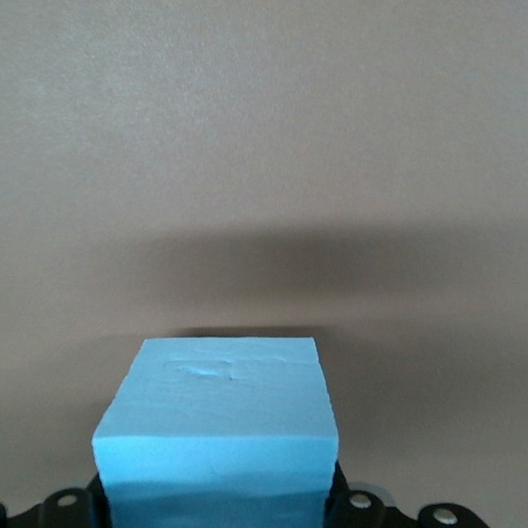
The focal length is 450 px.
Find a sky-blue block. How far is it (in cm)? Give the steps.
Pixel: (216, 440)
Edge pixels: (94, 449), (337, 449)
Span in pixels = 337 - 94 = 243 px
True span: about 6.1 cm
Depth = focal length * true span / span in pixels = 450 * 6.1 / 243 = 11.3 cm
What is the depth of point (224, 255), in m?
0.193
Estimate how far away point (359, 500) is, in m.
0.113
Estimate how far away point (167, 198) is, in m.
0.186
